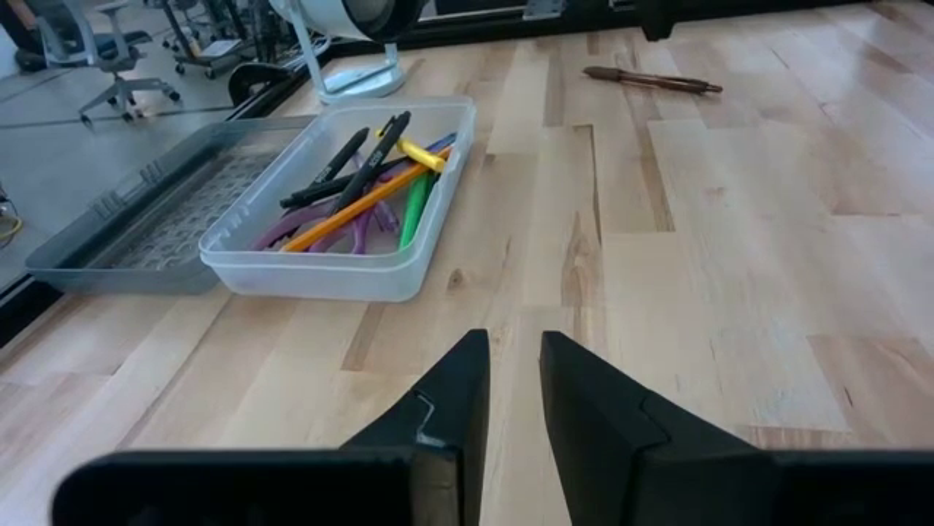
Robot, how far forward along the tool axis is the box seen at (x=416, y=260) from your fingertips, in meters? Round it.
About 0.15 m.

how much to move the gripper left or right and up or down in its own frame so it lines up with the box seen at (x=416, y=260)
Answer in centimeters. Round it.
Left 4 cm, down 3 cm.

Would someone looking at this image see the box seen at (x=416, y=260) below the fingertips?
No.

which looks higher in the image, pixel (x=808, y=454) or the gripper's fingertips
The gripper's fingertips.

